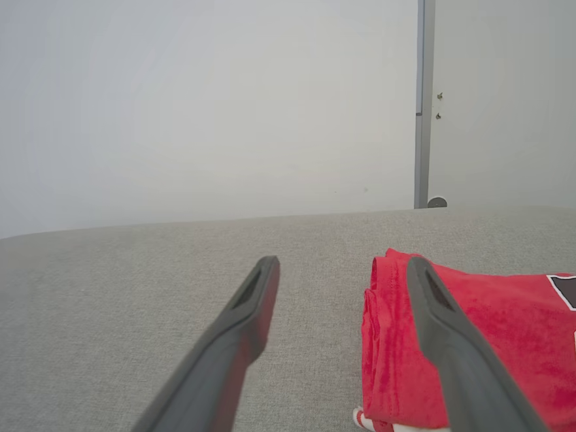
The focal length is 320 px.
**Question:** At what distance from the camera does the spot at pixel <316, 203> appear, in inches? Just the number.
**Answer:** 27.7

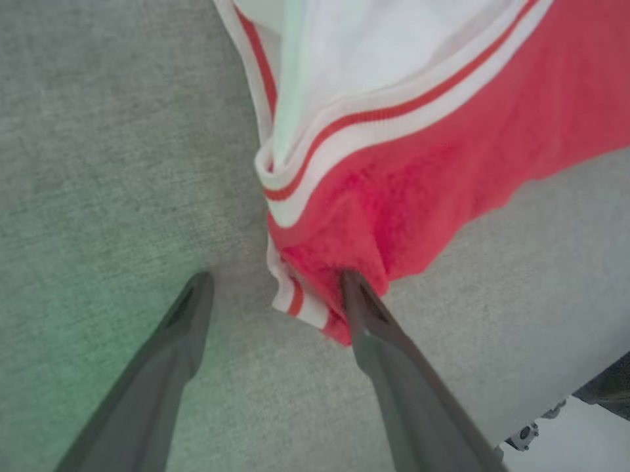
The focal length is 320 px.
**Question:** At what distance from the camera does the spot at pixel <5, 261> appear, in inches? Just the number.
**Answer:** 3.2

